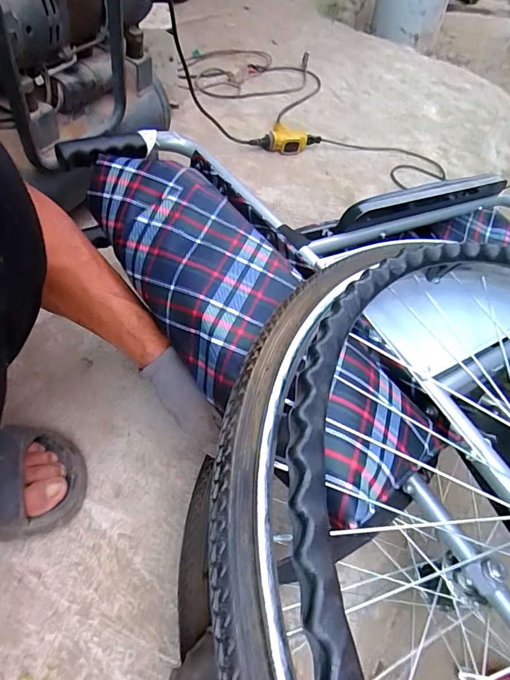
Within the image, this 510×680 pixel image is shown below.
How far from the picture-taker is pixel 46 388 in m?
0.54

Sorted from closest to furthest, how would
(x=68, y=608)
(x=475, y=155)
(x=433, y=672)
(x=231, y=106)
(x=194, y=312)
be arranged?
(x=194, y=312) < (x=68, y=608) < (x=433, y=672) < (x=231, y=106) < (x=475, y=155)

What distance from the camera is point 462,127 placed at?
1178mm

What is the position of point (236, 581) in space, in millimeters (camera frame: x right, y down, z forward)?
(-10, 125, 222)

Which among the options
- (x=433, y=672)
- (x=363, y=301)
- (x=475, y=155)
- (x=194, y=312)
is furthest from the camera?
(x=475, y=155)

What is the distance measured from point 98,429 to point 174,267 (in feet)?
0.86

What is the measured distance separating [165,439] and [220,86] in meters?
0.94

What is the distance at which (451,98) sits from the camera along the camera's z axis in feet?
4.21

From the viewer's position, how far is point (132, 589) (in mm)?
448

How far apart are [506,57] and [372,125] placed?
1387 millimetres

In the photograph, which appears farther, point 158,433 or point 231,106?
point 231,106

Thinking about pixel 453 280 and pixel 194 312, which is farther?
pixel 453 280

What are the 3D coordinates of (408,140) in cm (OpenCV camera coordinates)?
(40.7, -53.2, 108.9)

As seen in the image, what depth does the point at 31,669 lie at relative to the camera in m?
0.40

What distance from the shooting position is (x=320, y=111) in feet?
3.49

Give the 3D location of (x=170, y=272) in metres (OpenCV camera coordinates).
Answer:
(-0.080, -0.064, 0.376)

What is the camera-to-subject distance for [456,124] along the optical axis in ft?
3.89

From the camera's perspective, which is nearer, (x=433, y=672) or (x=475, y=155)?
(x=433, y=672)

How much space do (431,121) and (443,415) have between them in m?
1.11

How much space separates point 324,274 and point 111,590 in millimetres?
394

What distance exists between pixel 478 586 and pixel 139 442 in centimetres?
39.0

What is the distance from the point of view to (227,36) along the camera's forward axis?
1.28m

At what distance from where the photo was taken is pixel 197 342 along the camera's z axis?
36.5 centimetres
